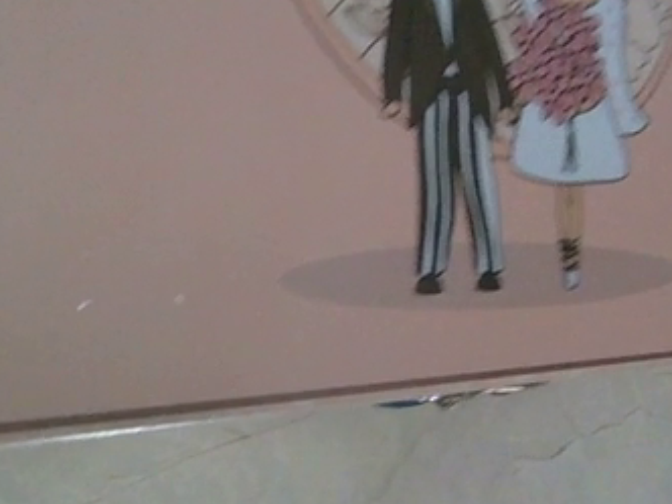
Comparing how far the spot at (531, 367) and the tin lid at pixel (128, 112) are from the camera, the nearer is the tin lid at pixel (128, 112).
The z-distance from the camera to the spot at (565, 428) is 28.4 cm.
The estimated depth of the spot at (262, 436) from the camera is 22.2 cm.
The scene depth at the spot at (134, 292) is 12.0 cm.
The camera sees the spot at (169, 460) at a depth of 20.7 cm.
Taking depth into account, the spot at (169, 460) and the tin lid at pixel (128, 112) are 11.6 cm apart.
